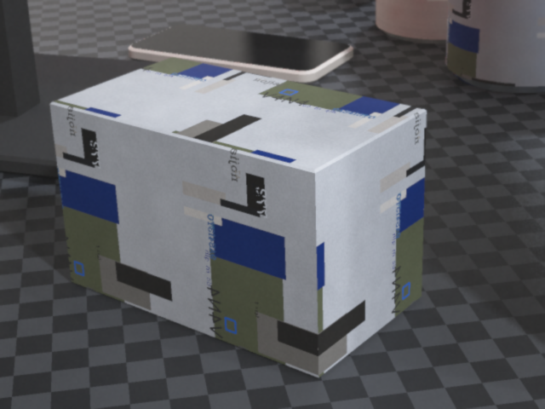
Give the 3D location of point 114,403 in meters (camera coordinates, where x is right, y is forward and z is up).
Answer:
(-0.054, 0.379, -0.068)

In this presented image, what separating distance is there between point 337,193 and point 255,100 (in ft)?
0.22

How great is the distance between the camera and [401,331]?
0.41 meters

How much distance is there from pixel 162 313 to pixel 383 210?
97mm

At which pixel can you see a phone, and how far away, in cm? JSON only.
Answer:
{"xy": [245, 51], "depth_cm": 72.6}

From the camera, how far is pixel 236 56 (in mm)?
717

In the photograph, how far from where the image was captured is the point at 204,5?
0.87 m

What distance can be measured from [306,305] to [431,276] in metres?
0.09

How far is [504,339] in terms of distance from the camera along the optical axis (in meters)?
0.41

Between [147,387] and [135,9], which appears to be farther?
[135,9]

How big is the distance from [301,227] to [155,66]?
0.428ft

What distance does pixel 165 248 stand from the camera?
16.30 inches

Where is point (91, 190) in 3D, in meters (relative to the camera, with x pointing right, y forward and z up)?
(-0.070, 0.429, 0.005)

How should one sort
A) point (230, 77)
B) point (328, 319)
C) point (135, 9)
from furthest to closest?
point (135, 9) > point (230, 77) > point (328, 319)

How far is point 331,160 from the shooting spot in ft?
1.19

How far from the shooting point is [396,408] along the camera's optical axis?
371 mm

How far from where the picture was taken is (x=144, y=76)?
17.78 inches

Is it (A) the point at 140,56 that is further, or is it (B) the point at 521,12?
(A) the point at 140,56
